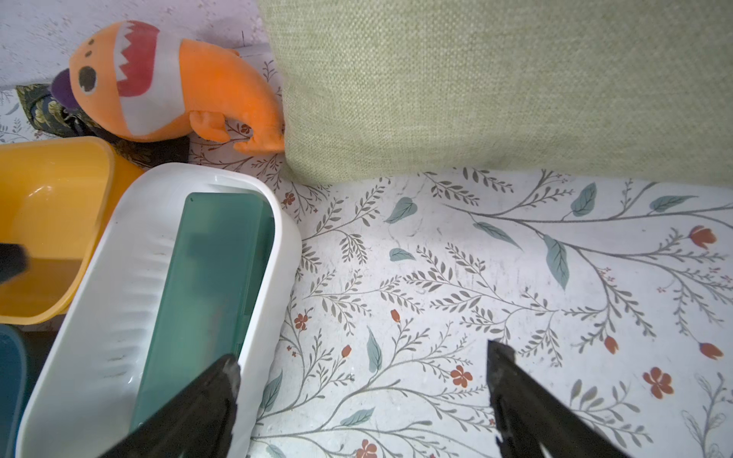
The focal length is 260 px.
Operator: Taking leftward in the camera view as positive, is the sideways position of the orange plush minus that of the gripper negative or positive?
Robot: Positive.
Operator: Starting from the centre of the picture, which direction leads away from the orange plush, right or left?
Robot: Right.
Operator: To push the yellow tub at (65, 178) off the nearer of the photo's left and right edges, which side of it do I poke, right or left?
Robot: Right.
